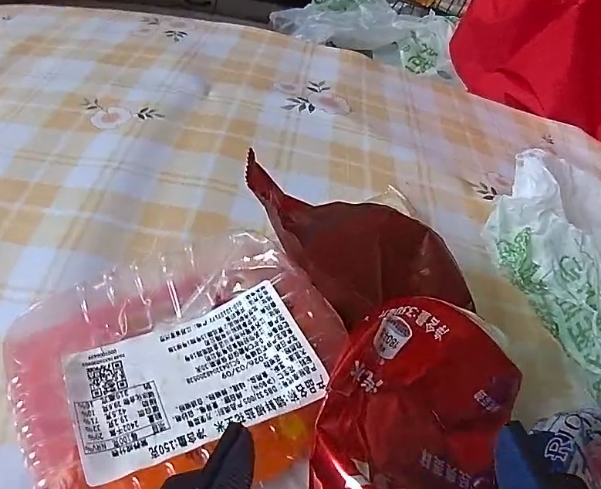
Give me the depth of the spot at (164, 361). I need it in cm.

14.6

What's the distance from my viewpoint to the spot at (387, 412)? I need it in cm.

13.0

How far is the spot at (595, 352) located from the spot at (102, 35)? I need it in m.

0.475

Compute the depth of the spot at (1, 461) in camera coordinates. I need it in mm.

148

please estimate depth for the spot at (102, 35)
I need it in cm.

40.2

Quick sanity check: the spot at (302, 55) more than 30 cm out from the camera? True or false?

True

